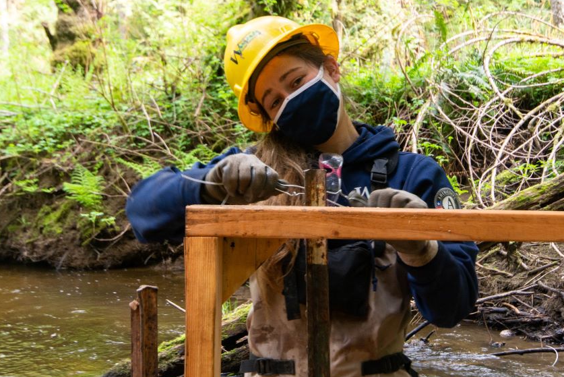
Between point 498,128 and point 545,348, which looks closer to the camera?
point 545,348

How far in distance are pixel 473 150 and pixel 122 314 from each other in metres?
3.96

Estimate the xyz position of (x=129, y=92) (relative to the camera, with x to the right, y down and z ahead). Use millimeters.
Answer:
(-2091, -1318, 8197)

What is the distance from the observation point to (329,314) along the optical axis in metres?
1.65

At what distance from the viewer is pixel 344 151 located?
7.08ft

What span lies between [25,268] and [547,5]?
46.8 ft

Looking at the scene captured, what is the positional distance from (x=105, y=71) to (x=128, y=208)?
6920 millimetres

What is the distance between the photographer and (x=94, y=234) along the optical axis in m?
7.42

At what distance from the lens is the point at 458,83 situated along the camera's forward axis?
628 cm

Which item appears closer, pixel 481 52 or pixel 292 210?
pixel 292 210

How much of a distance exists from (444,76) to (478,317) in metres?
2.62

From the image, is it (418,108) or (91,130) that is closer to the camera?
(418,108)

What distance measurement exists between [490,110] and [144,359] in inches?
199

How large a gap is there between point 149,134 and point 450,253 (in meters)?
6.60

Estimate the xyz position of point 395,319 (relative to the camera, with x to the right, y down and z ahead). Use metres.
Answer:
(0.36, 0.42, 1.87)

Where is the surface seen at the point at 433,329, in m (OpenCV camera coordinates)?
(1.29, 1.20, 4.98)

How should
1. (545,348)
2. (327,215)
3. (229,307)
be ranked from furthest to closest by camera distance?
(229,307), (545,348), (327,215)

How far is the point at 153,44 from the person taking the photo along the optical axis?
27.2 ft

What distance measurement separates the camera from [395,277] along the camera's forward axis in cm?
191

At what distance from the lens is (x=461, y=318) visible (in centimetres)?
194

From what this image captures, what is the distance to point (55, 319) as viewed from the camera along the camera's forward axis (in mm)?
5611

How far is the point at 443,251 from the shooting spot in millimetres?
1712

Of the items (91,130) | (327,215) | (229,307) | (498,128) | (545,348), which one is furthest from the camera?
(91,130)
